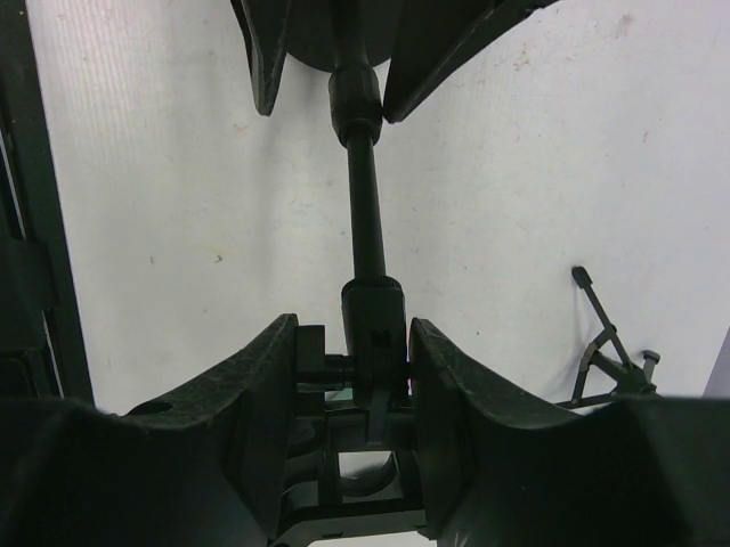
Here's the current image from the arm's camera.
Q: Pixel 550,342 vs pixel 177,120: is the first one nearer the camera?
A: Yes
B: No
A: B
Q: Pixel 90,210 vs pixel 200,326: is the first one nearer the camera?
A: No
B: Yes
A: B
